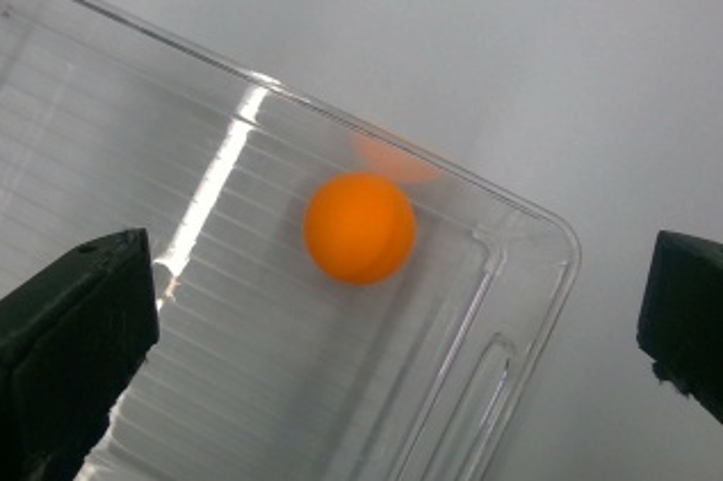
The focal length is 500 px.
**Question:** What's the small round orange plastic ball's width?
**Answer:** Approximately 3.8 cm

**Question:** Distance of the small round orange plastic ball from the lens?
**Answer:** Approximately 16.7 cm

